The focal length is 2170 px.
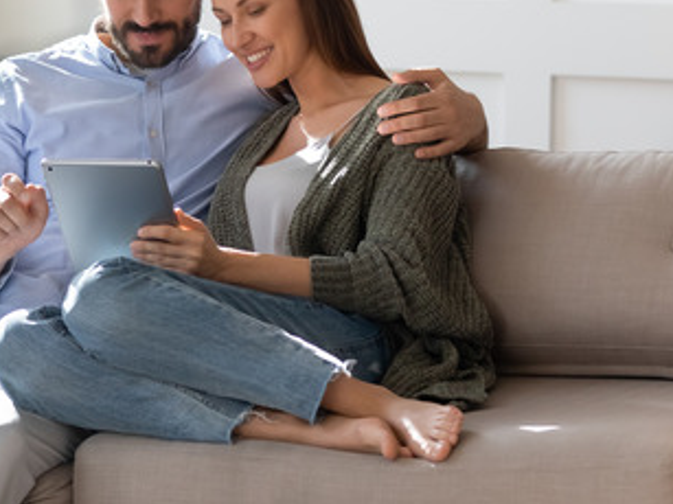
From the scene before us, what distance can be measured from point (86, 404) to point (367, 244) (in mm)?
401

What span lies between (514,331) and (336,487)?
0.51 m

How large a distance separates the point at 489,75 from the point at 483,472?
2.02 metres

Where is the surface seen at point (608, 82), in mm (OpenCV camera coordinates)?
(521, -326, 4243)

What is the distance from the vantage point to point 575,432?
96.0 inches

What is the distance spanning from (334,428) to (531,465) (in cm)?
24

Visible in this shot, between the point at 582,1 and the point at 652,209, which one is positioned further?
the point at 582,1

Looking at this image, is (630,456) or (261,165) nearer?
(630,456)

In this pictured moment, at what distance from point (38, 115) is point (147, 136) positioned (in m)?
0.16

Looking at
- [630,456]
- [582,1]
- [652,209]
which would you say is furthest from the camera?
[582,1]

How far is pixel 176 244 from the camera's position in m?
2.61

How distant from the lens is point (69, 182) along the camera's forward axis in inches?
103

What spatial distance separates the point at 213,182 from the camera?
118 inches

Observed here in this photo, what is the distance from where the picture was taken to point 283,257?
269 centimetres

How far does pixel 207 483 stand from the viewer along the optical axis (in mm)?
2528

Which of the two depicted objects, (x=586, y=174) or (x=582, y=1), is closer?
(x=586, y=174)

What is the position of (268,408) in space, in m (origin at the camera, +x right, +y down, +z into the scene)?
(-0.08, 0.18, 2.56)

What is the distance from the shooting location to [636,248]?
2.84 meters

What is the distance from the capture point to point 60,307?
2.73 meters

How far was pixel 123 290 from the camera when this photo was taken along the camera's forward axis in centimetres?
257

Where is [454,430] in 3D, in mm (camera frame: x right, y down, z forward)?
(133, 201, 2455)

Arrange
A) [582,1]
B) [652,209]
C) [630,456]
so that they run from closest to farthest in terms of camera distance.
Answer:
[630,456] < [652,209] < [582,1]

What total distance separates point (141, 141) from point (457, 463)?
794 mm
